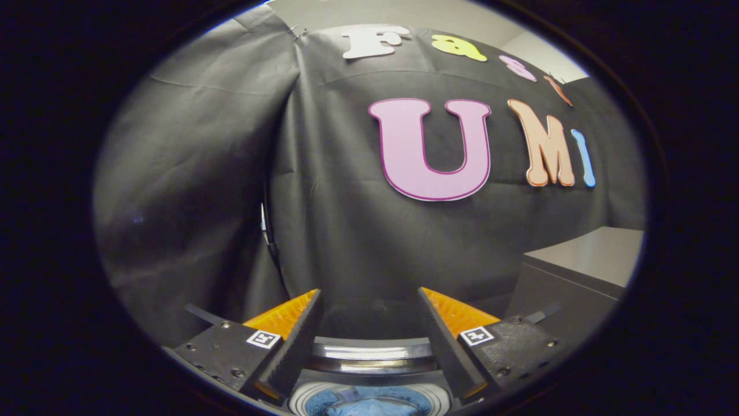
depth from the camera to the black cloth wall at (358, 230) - 38.8 cm
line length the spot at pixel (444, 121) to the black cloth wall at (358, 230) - 34.2 cm
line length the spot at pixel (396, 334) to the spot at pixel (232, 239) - 45.4 cm
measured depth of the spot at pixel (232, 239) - 28.2 cm
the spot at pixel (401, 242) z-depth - 38.2 cm
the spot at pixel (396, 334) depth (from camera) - 39.2 cm
